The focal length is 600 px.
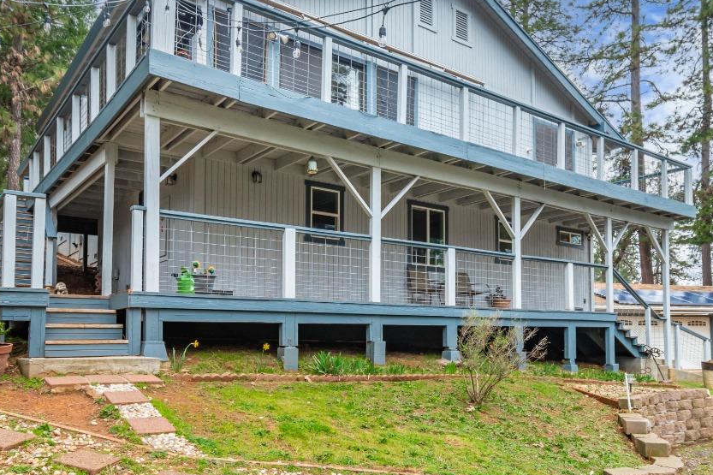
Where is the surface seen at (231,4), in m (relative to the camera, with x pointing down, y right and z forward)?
(-3.32, -1.77, 8.39)

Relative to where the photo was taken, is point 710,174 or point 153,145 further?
point 710,174

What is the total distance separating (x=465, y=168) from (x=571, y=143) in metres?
5.54

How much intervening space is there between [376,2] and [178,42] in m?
4.98

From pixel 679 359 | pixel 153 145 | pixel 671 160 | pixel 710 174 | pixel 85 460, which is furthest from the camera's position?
pixel 710 174

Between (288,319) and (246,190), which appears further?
(246,190)

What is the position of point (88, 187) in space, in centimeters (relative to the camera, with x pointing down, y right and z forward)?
(-101, -524, 1182)

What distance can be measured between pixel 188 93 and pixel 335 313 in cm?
383

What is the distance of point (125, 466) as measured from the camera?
4612mm

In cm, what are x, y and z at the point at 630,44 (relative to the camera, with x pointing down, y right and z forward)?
(-763, 1082, 2299)

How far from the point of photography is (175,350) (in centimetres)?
866

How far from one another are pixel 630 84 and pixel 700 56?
2918 millimetres

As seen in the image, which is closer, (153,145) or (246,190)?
(153,145)

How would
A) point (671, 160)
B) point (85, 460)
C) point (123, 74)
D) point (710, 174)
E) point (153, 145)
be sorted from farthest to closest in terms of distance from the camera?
point (710, 174), point (671, 160), point (123, 74), point (153, 145), point (85, 460)

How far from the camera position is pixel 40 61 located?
23090mm

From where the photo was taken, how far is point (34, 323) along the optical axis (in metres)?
7.31

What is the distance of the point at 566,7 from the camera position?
24.8 meters

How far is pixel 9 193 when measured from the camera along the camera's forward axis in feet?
24.3

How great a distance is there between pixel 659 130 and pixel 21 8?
2541cm

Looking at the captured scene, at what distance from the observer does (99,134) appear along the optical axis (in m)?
9.39

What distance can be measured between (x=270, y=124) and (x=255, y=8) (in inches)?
65.0

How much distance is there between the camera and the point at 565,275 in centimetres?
1287

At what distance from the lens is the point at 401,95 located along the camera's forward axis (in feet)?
32.4
